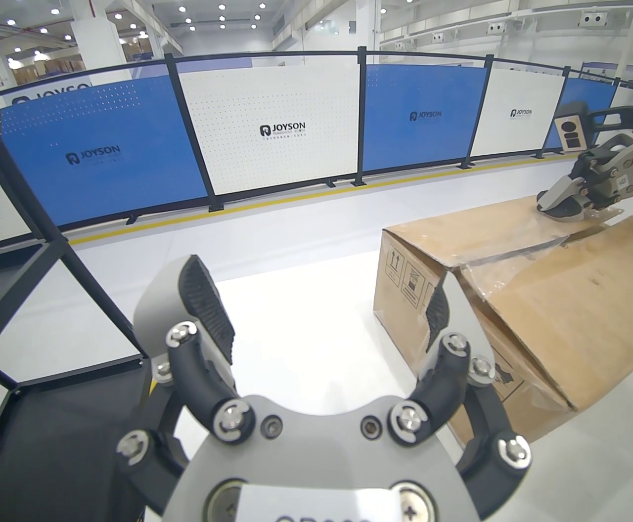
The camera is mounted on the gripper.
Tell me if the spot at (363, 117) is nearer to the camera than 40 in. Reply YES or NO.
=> NO
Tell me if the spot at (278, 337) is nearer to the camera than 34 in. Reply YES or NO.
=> YES
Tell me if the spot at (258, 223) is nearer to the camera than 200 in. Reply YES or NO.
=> YES
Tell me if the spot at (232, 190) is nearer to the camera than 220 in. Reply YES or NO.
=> YES
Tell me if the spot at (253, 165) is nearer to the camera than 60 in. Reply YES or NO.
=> NO
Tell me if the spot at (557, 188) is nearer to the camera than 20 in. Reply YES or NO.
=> YES
